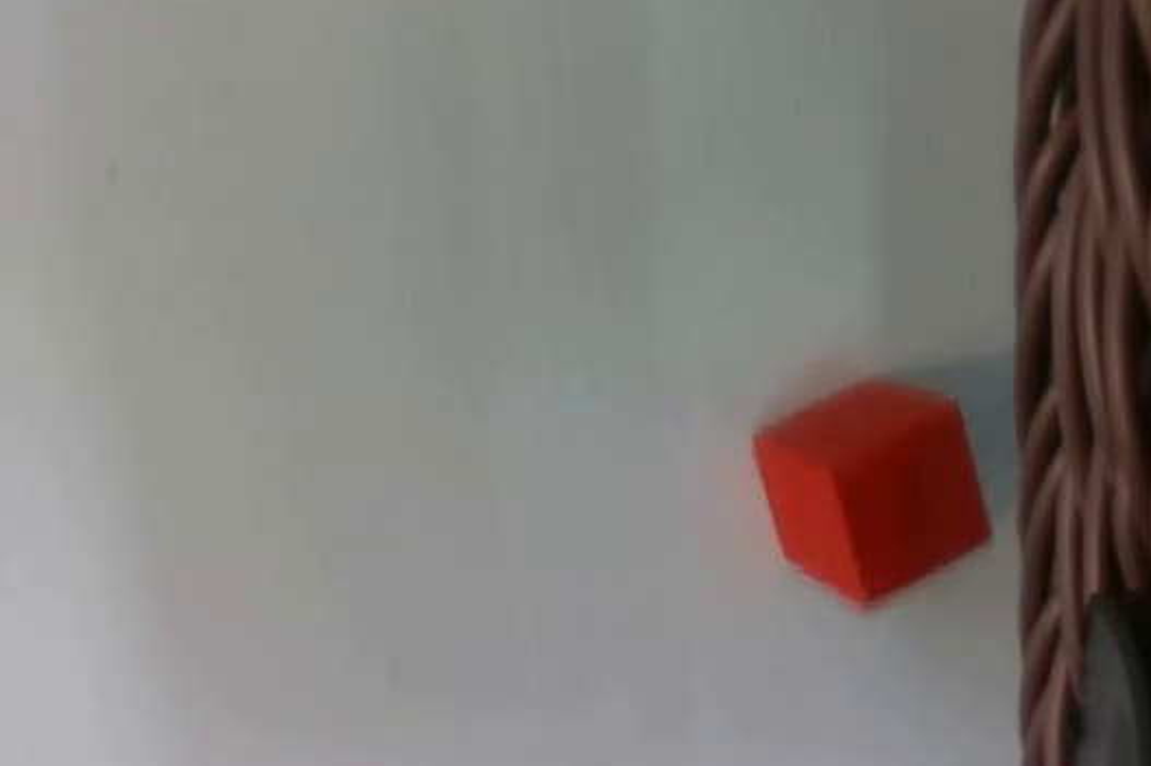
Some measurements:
1. the small red block at column 874, row 489 broader than 5.9 cm
Yes or no?
no
2. What is the depth value of the small red block at column 874, row 489? Use cm. Reply in plain English.
Looks like 23.5 cm.
